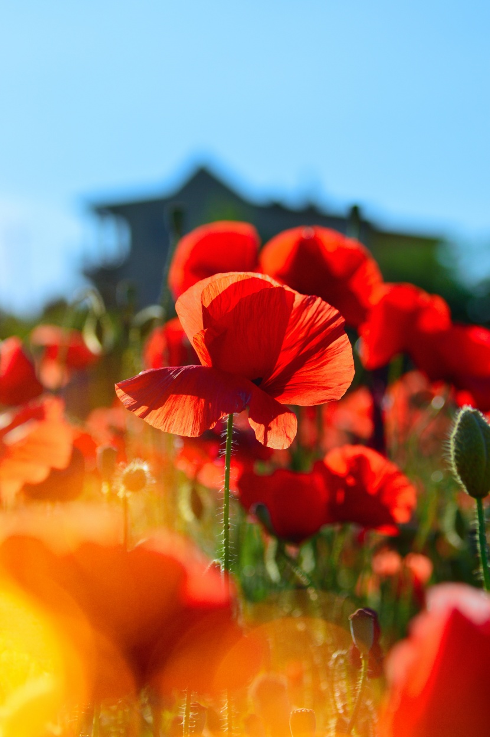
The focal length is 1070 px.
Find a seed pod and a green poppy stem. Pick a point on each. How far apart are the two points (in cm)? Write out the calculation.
Seed pod: at (363, 629), depth: about 35.0 cm
Green poppy stem: at (227, 502), depth: about 35.7 cm
Difference in the image plane: about 6.0 cm
Depth difference = 35.7 - 35.0 = 0.7 cm
Distance = sqrt(difference in the image plane^2 + depth difference^2) = sqrt(6.0^2 + 0.7^2) = 6.0 cm
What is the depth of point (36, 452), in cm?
45.3
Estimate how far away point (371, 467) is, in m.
0.500
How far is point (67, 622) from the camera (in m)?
0.300
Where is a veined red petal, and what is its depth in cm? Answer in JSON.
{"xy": [183, 397], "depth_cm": 37.1}
